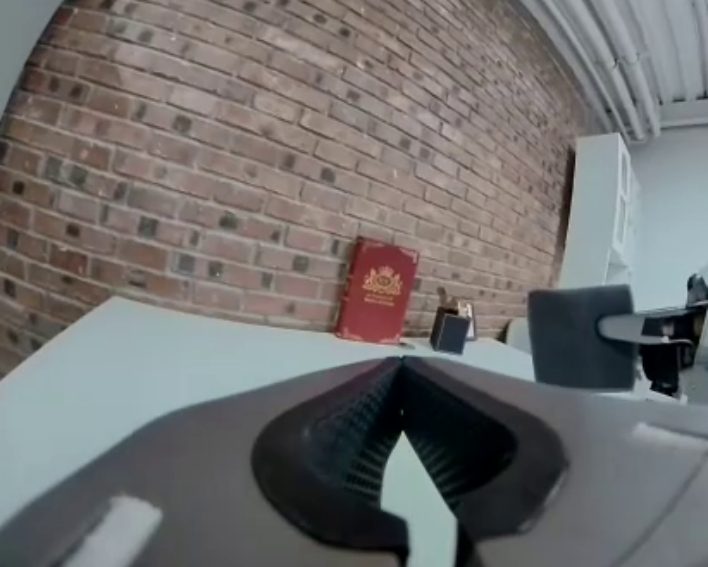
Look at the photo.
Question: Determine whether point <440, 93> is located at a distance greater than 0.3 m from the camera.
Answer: Yes.

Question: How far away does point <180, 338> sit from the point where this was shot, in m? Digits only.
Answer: 0.471

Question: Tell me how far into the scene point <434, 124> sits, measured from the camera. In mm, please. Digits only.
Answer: 720

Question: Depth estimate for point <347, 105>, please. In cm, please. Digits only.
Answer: 60.1

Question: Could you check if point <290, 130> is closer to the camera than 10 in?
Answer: No.

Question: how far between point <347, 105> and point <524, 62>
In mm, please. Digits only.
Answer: 1100

